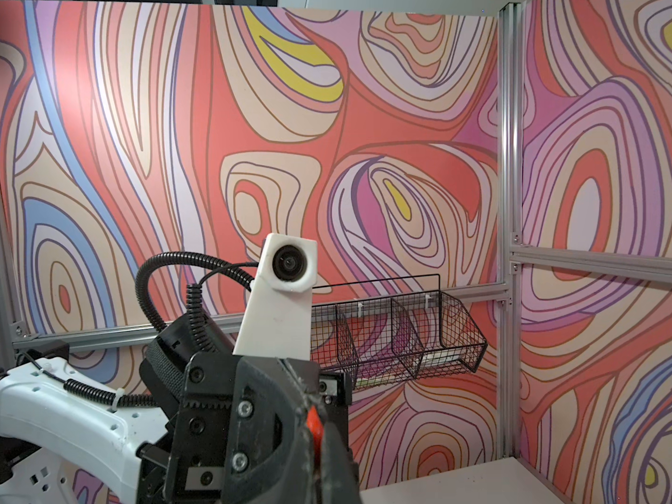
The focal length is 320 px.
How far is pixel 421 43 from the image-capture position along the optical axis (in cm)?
66.9

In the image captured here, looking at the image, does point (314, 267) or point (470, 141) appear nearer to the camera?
point (314, 267)

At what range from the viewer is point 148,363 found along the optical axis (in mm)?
221

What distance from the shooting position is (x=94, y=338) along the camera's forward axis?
1.857ft

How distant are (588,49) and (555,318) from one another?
461 mm

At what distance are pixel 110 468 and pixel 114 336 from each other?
400 mm

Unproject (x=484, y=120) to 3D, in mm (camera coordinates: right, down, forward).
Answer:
(322, -267, 715)

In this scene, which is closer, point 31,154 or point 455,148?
point 31,154

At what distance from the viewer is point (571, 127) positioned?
60.5 centimetres

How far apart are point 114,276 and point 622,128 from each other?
0.90m

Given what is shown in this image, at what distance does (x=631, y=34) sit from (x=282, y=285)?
66.2 cm

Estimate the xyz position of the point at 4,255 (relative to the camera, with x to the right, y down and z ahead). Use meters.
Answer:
(-0.586, 0.007, 0.531)

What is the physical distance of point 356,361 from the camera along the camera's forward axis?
2.110 ft

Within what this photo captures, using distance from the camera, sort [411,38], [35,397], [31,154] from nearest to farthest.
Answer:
[35,397] < [31,154] < [411,38]

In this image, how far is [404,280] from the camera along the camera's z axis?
70.6cm

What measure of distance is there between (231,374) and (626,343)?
67.3cm

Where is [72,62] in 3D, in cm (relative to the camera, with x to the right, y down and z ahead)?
(-45.9, -30.6, 53.5)

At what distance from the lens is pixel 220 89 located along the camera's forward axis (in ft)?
1.94

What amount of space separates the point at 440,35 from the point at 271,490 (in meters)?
0.79

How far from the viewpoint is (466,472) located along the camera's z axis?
0.72 meters

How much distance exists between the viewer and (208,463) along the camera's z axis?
0.531 ft

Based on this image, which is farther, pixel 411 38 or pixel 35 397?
pixel 411 38

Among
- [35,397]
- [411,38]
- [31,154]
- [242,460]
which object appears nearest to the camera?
[242,460]
